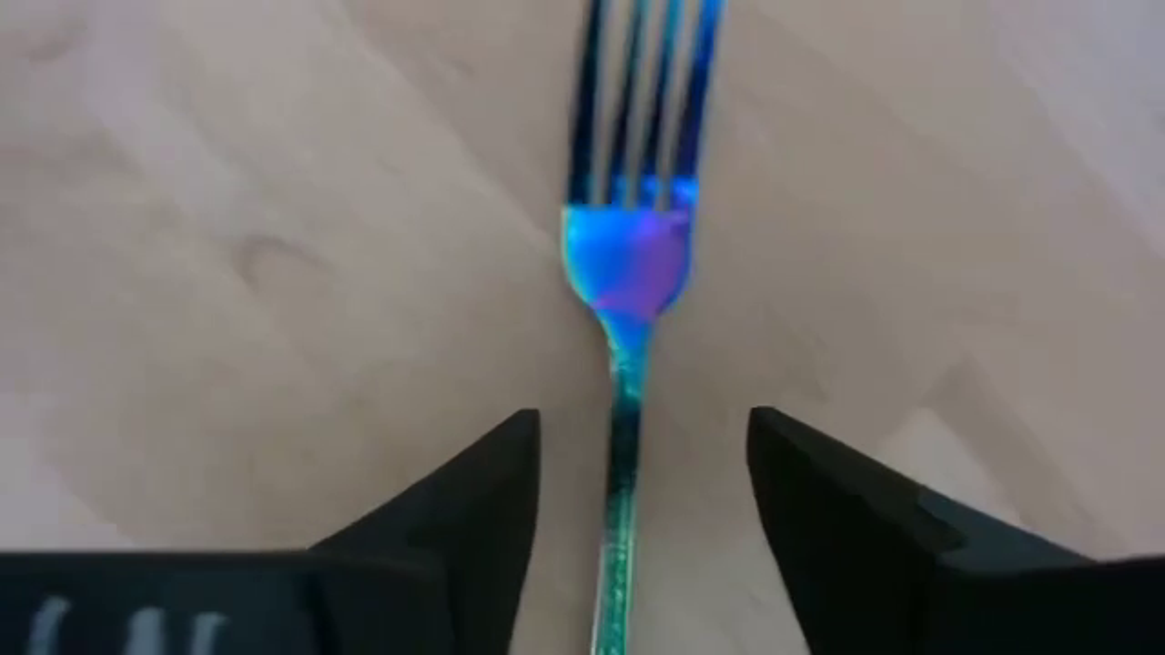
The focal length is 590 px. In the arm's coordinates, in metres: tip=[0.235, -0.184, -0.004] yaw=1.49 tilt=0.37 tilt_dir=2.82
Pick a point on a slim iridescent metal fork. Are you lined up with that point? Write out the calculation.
Slim iridescent metal fork: at (630, 273)
Where the gripper would land: (641, 430)
Error right in the picture ≈ -0.003 m
Error up in the picture ≈ 0.029 m
Picture right, in the arm's axes = (cos(yaw), sin(yaw)) = (cos(1.49), sin(1.49)) = (0.081, 0.997)
Picture up, in the arm's axes = (-sin(yaw), cos(yaw)) = (-0.997, 0.081)
Move = error right × picture right + error up × picture up = -0.003 × (0.081, 0.997) + 0.029 × (-0.997, 0.081) = (-0.029, -0.001) m
Target = tip + move = (0.235, -0.184) + (-0.029, -0.001) = (0.206, -0.185) m
Distance to move = √((-0.029)² + (-0.001)²) = 0.029 m
Lined up (within 0.02 m)? 0.029 ≥ 0.02, so no
